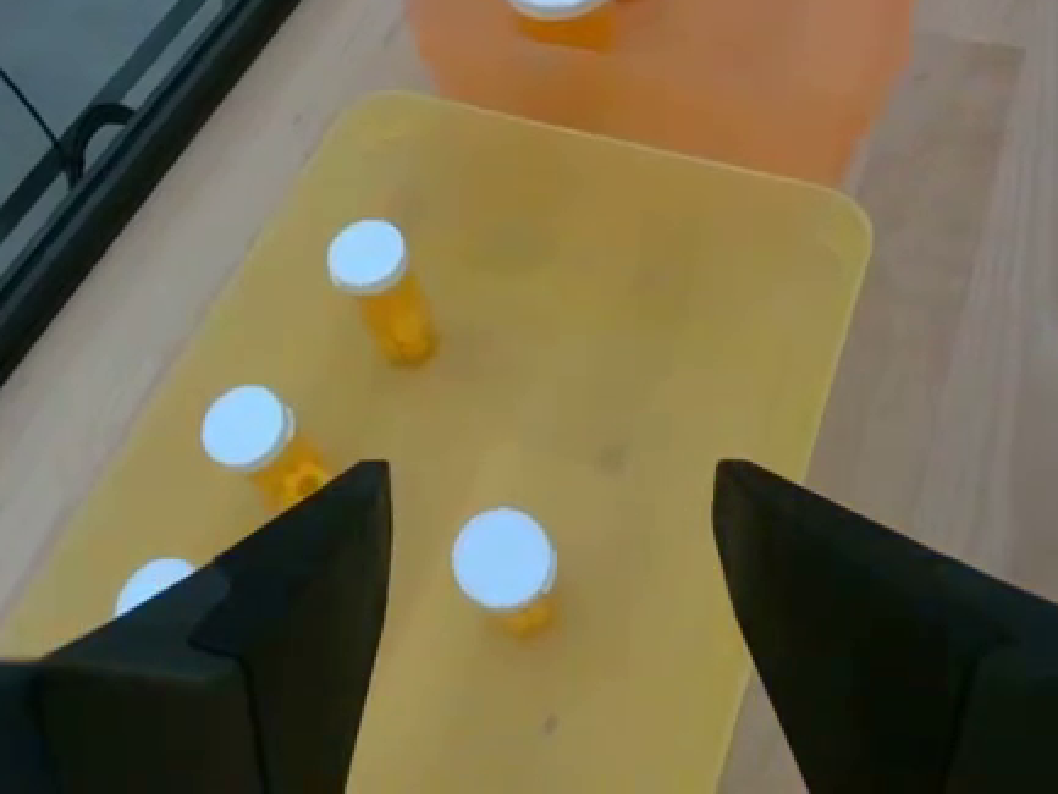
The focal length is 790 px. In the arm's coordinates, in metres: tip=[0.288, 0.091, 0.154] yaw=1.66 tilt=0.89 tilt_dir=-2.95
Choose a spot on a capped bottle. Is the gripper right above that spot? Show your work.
Capped bottle: at (504, 572)
Going straight down, the gripper lands at: (585, 685)
Error right in the picture: about -0.017 m
Error up in the picture: about 0.019 m
Picture right, in the arm's axes = (cos(yaw), sin(yaw)) = (cos(1.66), sin(1.66)) = (-0.089, 0.996)
Picture up, in the arm's axes = (-sin(yaw), cos(yaw)) = (-0.996, -0.089)
Move = error right * picture right + error up * picture up = -0.017 * (-0.089, 0.996) + 0.019 * (-0.996, -0.089) = (-0.017, -0.019) m
Goal = tip + move = (0.288, 0.091) + (-0.017, -0.019) = (0.271, 0.072) m
Distance to move = sqrt((-0.017)^2 + (-0.019)^2) = 0.025 m
Lined up (within 0.02 m)? 0.025 >= 0.02, so no
